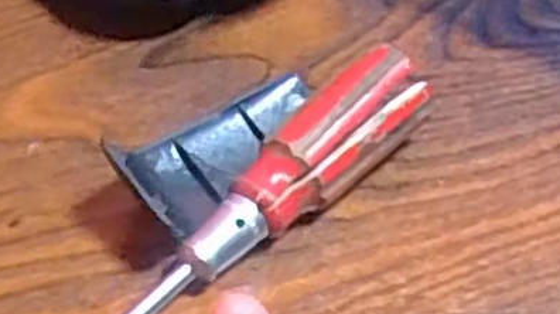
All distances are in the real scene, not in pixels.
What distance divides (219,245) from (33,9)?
0.396ft

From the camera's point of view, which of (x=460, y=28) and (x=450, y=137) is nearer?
(x=450, y=137)

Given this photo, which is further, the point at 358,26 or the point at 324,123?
the point at 358,26

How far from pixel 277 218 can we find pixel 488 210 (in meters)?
0.062

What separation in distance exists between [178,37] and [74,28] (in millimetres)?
34

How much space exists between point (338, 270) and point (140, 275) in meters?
0.051

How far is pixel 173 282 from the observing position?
22.8cm

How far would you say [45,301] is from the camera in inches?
9.14

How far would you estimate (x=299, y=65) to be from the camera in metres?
0.296

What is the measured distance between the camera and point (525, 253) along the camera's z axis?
0.248m

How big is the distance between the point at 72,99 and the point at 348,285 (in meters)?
0.102

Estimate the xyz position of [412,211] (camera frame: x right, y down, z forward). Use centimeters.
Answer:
(3.6, 1.5, 25.6)

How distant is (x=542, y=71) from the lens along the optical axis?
0.981 ft

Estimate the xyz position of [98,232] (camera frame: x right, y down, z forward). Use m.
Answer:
(-0.048, 0.020, 0.247)

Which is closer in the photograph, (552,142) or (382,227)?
(382,227)

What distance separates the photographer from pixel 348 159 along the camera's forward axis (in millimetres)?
245

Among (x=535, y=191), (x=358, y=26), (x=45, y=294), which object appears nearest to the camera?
(x=45, y=294)

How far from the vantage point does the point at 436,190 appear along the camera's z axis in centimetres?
26.2

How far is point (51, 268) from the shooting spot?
239 millimetres

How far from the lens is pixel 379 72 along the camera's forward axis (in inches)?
9.99

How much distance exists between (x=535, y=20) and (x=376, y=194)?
0.321ft

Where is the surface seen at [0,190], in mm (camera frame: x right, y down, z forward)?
(-76, 9, 256)

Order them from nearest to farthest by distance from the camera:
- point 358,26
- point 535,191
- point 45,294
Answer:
point 45,294
point 535,191
point 358,26
